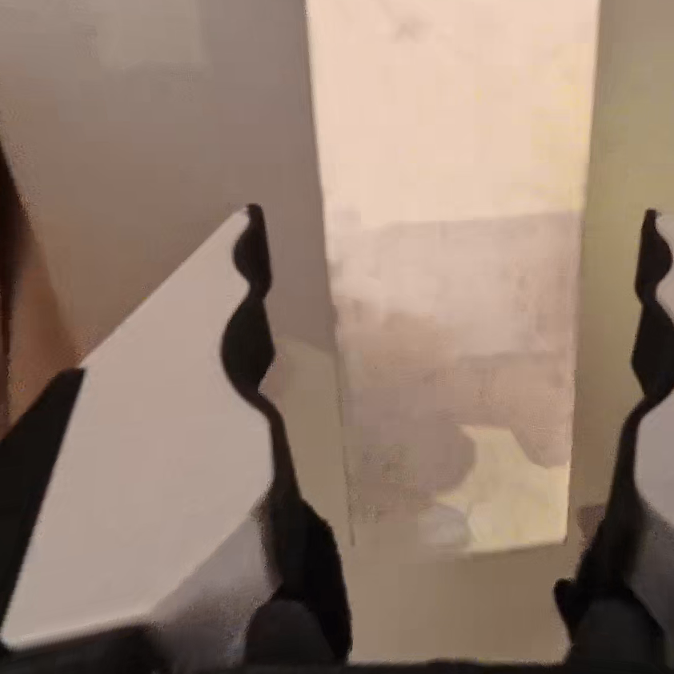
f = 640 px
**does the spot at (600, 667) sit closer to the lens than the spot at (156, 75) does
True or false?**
True

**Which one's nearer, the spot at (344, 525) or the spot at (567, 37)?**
The spot at (567, 37)

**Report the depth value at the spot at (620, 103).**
205mm

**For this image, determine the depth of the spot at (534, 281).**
128mm

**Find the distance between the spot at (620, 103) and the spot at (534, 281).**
120mm

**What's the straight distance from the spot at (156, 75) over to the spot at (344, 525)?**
193mm

